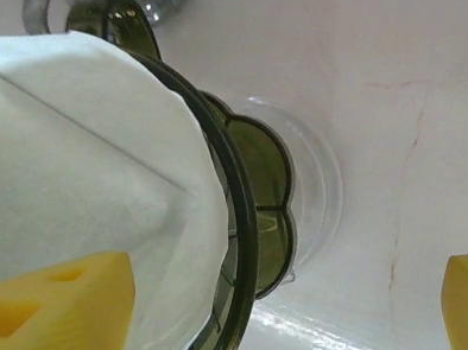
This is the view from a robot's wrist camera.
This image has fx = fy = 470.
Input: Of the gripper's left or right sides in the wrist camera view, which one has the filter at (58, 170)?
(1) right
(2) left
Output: 2
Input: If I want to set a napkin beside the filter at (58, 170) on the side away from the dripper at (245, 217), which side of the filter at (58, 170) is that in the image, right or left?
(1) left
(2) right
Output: 1
